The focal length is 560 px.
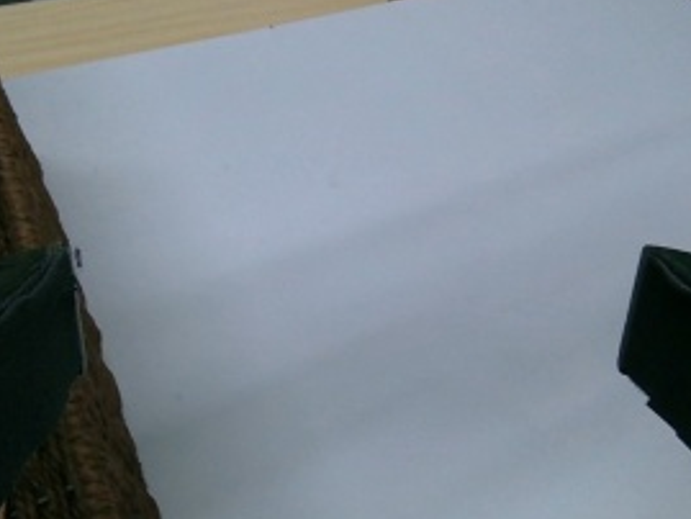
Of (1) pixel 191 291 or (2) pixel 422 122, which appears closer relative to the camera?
(1) pixel 191 291

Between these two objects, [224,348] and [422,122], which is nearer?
[224,348]

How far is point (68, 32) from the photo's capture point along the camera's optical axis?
383 millimetres

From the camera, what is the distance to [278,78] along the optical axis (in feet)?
1.215

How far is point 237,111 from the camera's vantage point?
1.141 feet

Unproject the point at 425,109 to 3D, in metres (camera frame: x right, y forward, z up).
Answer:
(0.054, 0.382, 0.102)

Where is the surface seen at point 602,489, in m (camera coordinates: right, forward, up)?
(0.120, 0.269, -0.108)

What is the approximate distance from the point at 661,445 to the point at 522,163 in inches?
7.24

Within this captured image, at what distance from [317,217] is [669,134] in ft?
0.925

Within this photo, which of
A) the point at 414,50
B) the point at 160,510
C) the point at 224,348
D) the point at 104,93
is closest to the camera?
the point at 160,510

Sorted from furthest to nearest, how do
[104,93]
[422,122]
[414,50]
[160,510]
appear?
[414,50] → [422,122] → [104,93] → [160,510]

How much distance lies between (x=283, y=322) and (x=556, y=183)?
0.678ft

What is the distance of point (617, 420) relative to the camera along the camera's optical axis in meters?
0.289

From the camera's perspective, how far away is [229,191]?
1.033 ft

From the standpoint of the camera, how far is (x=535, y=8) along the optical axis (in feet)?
1.539

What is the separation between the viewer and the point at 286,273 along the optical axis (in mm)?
295

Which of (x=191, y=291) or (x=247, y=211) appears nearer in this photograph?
(x=191, y=291)

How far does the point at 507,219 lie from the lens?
34.5cm

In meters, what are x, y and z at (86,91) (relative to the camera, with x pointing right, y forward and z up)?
(-0.160, 0.332, 0.104)

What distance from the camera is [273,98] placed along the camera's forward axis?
1.182 feet

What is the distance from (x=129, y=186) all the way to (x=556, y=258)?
250 mm

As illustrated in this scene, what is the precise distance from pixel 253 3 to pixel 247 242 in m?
0.241

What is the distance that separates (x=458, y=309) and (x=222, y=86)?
0.673ft
